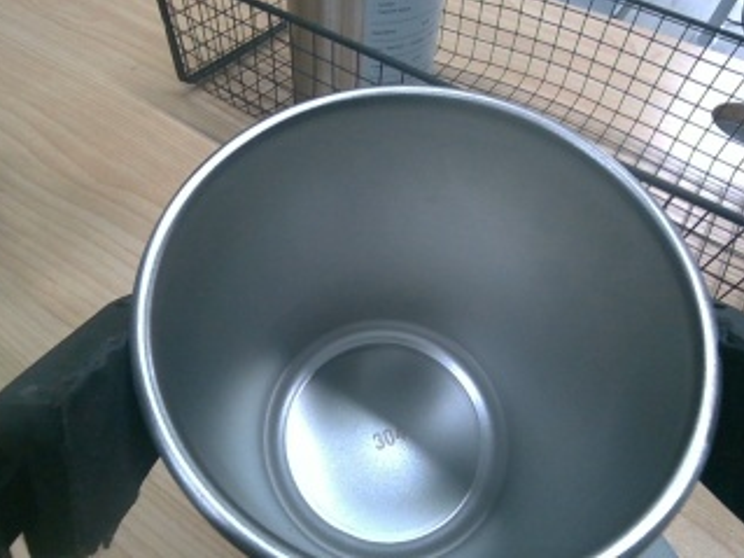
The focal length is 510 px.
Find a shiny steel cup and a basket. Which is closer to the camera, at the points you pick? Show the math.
Shiny steel cup: at (425, 342), depth ≈ 12.4 cm
Basket: at (721, 115), depth ≈ 34.8 cm
Comparison: 12.4 < 34.8
Closer to the camera: shiny steel cup
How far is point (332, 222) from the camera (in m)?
0.10
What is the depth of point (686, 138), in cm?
32.8
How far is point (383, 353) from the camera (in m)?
0.12
